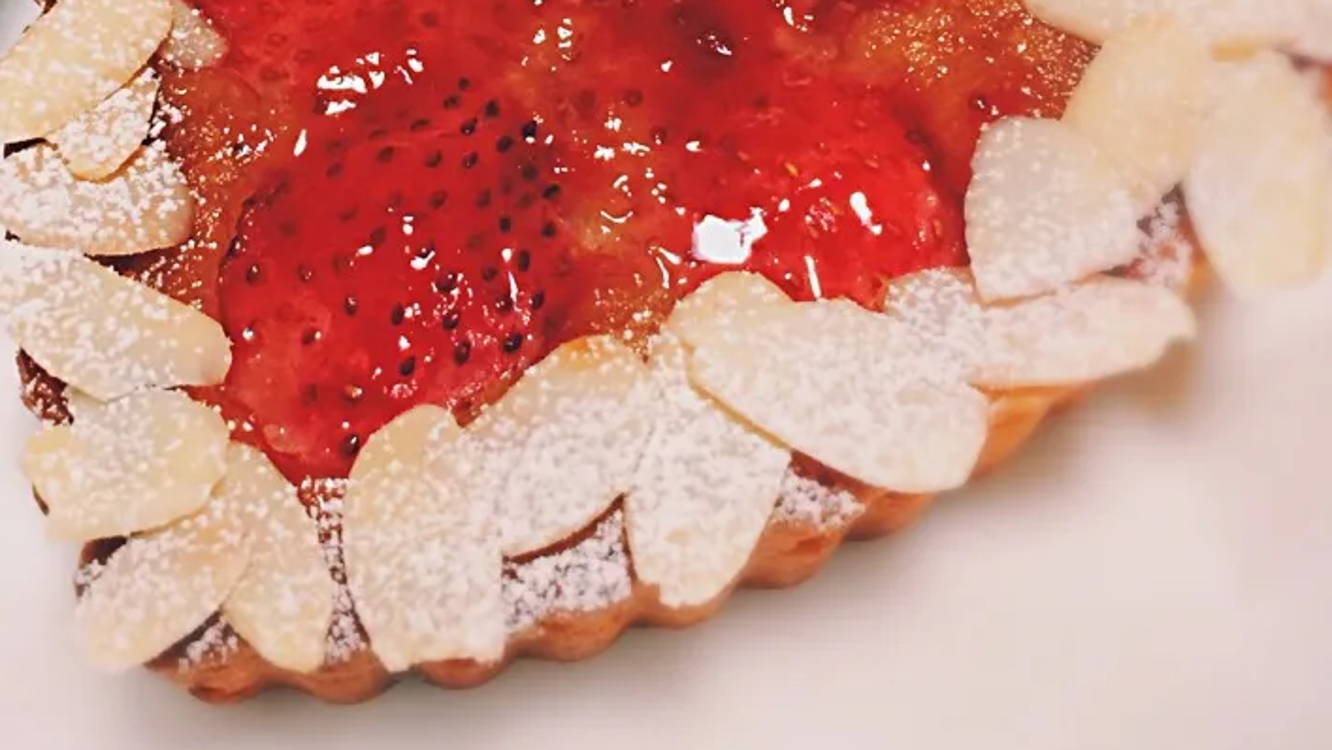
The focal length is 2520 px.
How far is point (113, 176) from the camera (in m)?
0.164
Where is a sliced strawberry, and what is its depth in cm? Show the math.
Pixel: (771, 181)
Edges: (594, 132), (959, 223)
Size in pixels = √((959 − 594)² + (223 − 132)²) = 376 px
True size ≈ 2.4 cm
Depth = focal length × true size ÷ size in pixels = 2520 × 2.4 ÷ 376 = 16.1 cm
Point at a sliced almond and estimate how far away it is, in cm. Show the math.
Pixel: (843, 394)
Edges: (696, 338), (978, 451)
Size in pixels = √((978 − 696)² + (451 − 338)²) = 304 px
True size ≈ 1.9 cm
Depth = focal length × true size ÷ size in pixels = 2520 × 1.9 ÷ 304 = 15.8 cm
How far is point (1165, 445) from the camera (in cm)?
17.5
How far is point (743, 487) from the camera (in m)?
0.155
